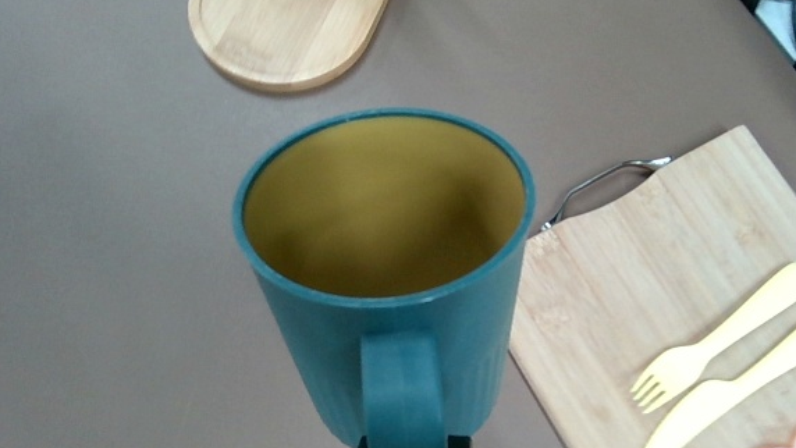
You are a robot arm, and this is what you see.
need width of the cup
Answer in a sentence.
Answer:
The cup is approximately 75 millimetres in width.
how long is the cup
Answer in a sentence.
Answer:
At full length, the cup measures close to 116 millimetres.
The cup — depth? Answer in a sentence.
Answer:
From where the picture was taken, the cup is about 203 millimetres away.
